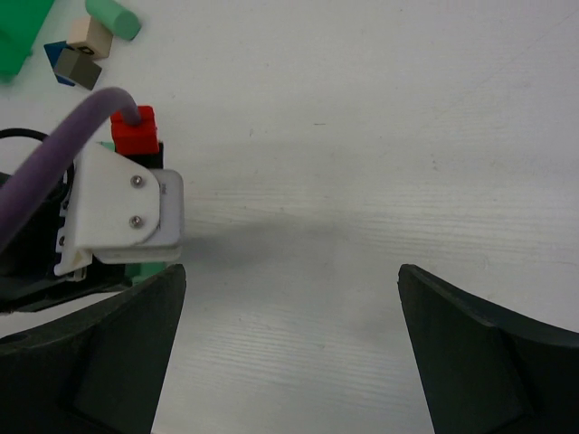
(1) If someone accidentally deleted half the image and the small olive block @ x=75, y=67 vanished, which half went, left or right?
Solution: Left.
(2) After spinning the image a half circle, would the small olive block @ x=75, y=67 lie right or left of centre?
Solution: Right.
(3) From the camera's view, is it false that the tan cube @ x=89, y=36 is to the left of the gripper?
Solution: No.
